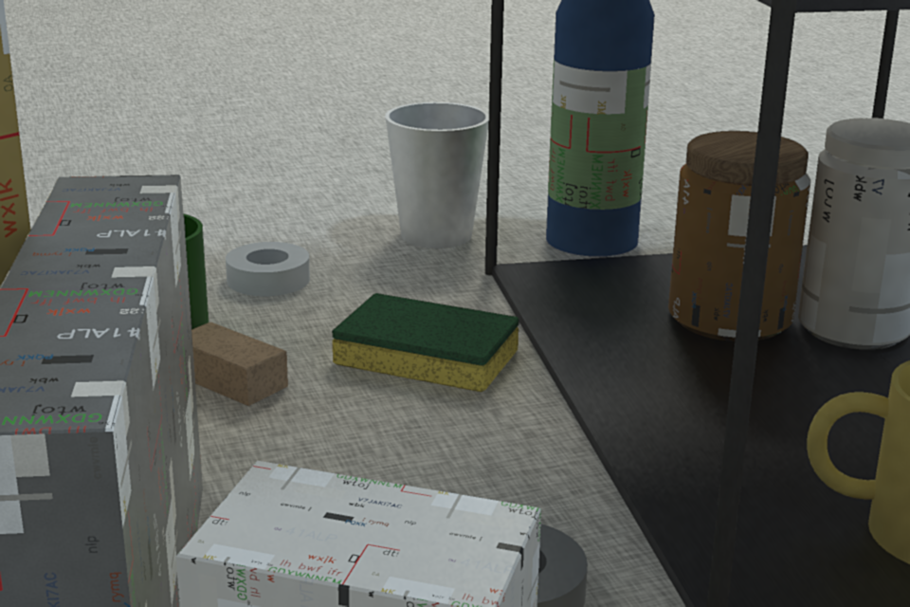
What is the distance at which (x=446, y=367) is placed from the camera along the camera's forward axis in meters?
0.859

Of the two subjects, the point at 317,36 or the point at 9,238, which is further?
the point at 317,36

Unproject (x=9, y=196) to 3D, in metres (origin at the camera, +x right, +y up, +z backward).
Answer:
(-0.196, 0.047, -0.593)

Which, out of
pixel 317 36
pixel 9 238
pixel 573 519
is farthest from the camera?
pixel 317 36

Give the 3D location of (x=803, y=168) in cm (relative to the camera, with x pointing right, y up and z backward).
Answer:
(22.8, 8.8, -88.3)

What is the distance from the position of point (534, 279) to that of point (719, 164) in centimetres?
19.4

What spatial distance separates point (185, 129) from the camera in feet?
4.552

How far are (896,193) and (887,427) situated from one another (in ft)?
0.757

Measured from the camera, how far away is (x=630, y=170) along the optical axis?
105.7 cm

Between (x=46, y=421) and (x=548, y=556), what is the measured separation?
0.297 metres

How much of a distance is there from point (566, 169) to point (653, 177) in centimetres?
22.7

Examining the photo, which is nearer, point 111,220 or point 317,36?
point 111,220

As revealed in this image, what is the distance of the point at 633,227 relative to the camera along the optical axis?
1.083m

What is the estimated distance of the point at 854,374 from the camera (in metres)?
0.874

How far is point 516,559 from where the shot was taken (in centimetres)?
40.8

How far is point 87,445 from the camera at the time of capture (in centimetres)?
43.6

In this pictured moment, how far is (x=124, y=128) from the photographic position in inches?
54.63

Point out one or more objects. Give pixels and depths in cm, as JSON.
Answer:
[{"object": "box", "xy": [237, 364], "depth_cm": 83.2}]
